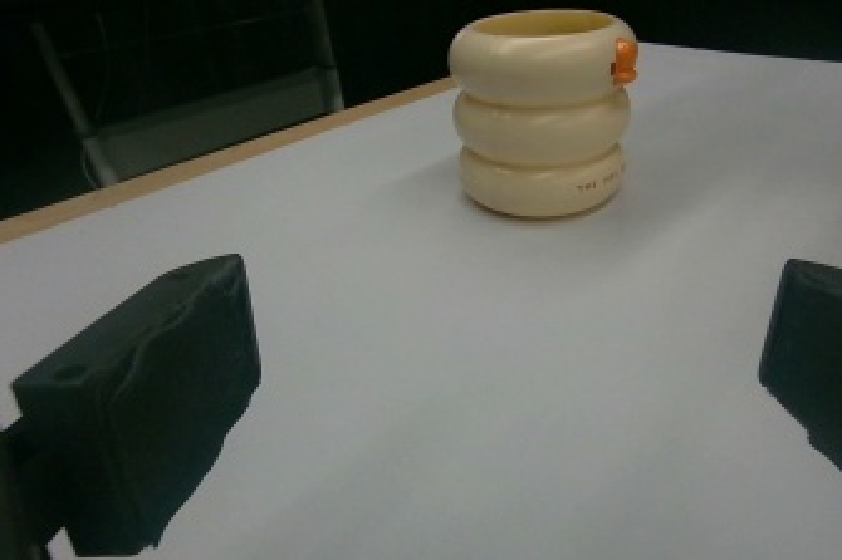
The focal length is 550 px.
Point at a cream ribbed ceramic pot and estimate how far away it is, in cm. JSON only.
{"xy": [541, 64], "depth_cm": 27.1}
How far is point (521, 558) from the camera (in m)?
0.164
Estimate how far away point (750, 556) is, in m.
0.160
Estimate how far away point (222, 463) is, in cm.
19.9
